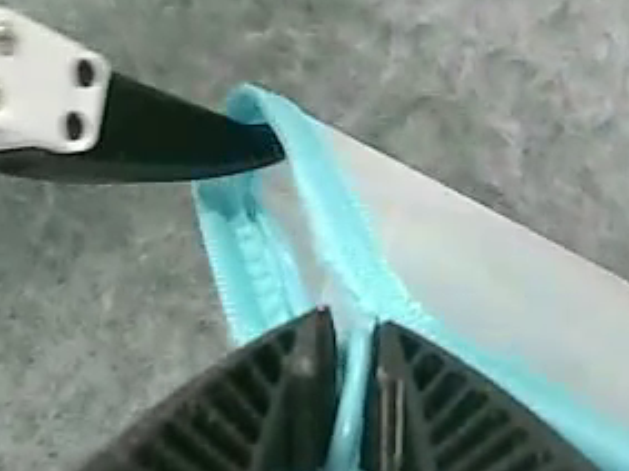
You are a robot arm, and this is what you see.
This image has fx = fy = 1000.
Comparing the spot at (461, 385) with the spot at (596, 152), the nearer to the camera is the spot at (461, 385).
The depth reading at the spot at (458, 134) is 13 in.
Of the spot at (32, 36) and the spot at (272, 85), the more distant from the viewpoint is the spot at (272, 85).
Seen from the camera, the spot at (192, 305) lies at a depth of 12 in.
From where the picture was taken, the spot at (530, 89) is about 13 in away.
